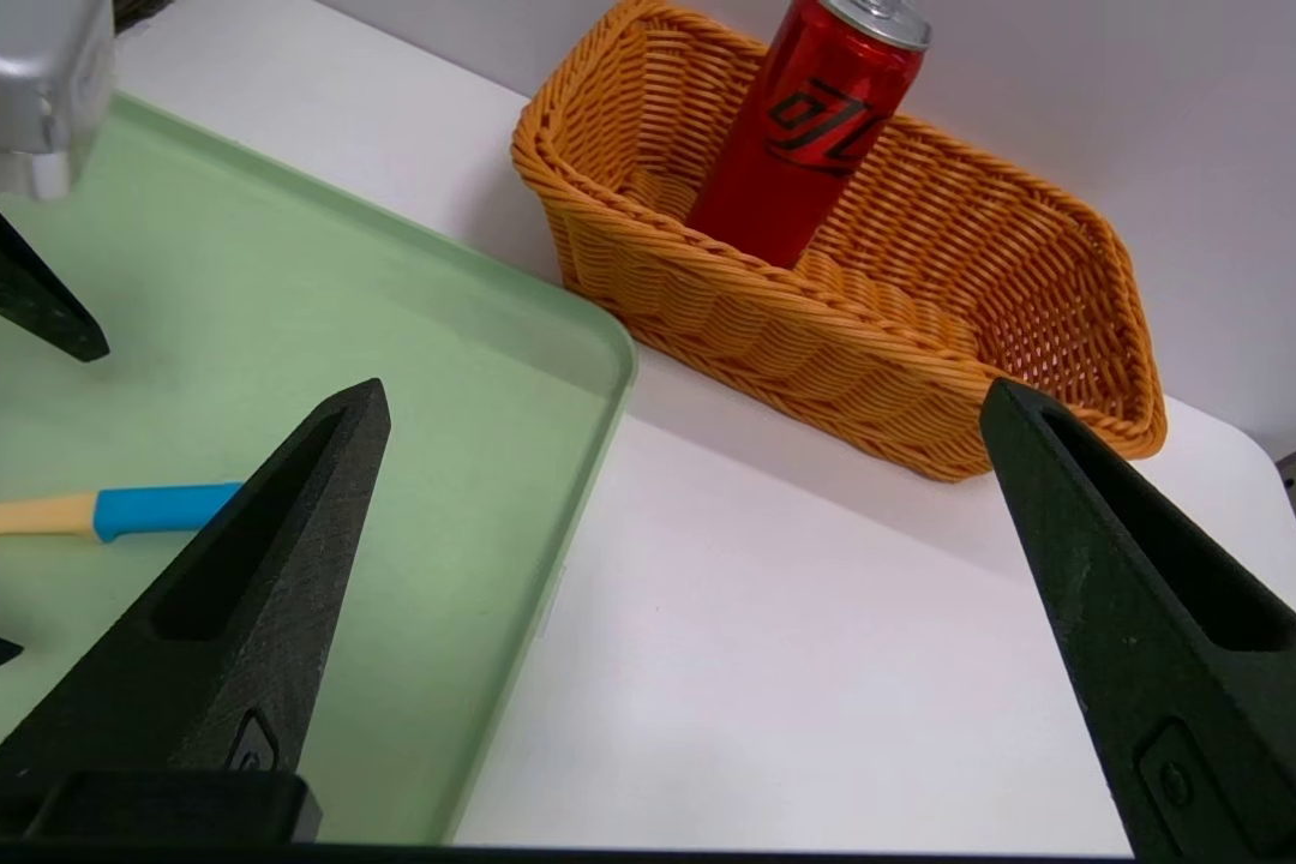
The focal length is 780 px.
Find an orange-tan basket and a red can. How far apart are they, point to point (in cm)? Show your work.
Orange-tan basket: at (958, 286), depth ≈ 45.0 cm
Red can: at (851, 43), depth ≈ 27.8 cm
Offset across the image ≈ 12.6 cm
Depth offset = 45.0 - 27.8 = 17.2 cm
Straight-line distance = √(offset across the image² + depth offset²) = √(12.6² + 17.2²) = 21.3 cm
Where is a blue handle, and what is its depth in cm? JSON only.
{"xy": [157, 508], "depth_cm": 24.4}
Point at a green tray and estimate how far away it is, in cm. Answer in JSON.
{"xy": [269, 295], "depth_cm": 32.7}
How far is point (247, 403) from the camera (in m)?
0.294
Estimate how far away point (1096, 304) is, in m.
0.384
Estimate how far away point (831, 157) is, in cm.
31.0
